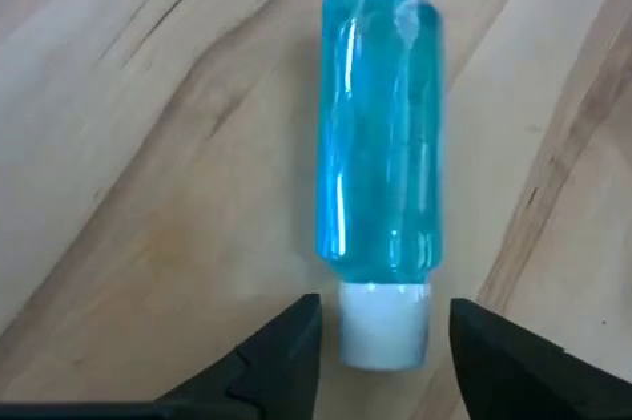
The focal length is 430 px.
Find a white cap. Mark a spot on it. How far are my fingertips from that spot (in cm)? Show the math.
Where the fingertips would meet: at (387, 314), depth ≈ 11.0 cm
White cap: at (383, 309), depth ≈ 9.8 cm
Ahead = object depth - fingertip depth = 9.8 - 11.0 = -1.2 cm
Right of the fingertips ≈ -0.2 cm
Down from the fingertips ≈ -0.3 cm
Distance = √(ahead² + right² + down²) = √((-1.2)² + (-0.2)² + (-0.3)²) = 1.3 cm
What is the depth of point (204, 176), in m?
0.101
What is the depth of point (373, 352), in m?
0.100
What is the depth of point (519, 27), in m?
0.140
